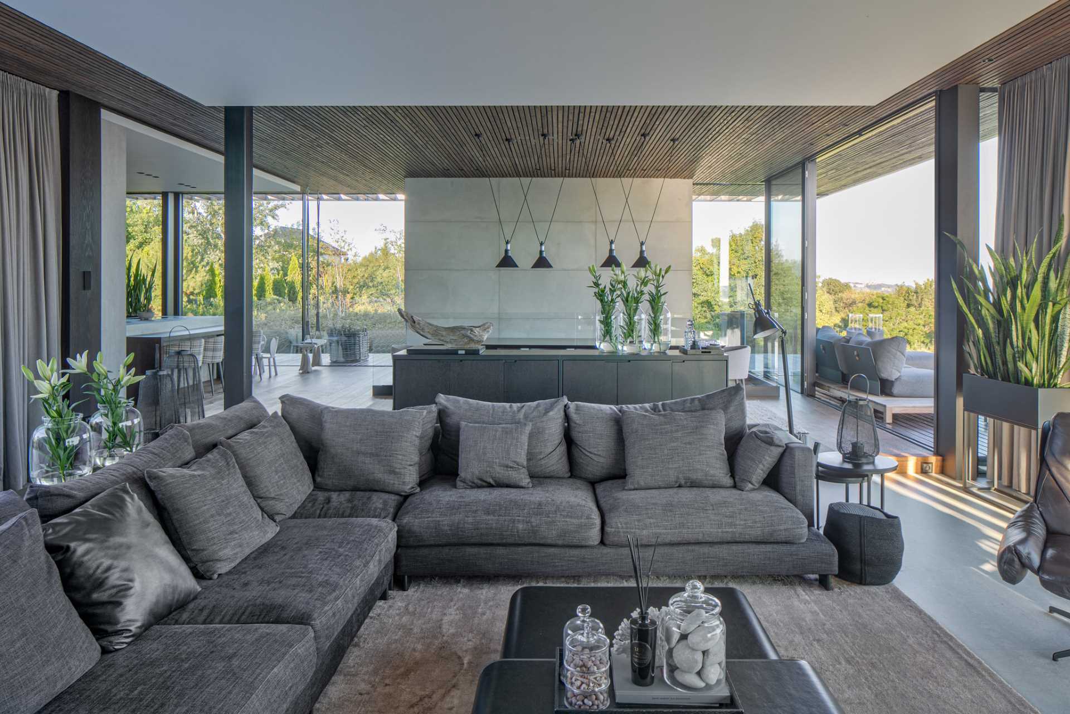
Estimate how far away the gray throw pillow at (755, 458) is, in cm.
329.9
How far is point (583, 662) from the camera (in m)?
1.635
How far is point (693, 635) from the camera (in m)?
1.659
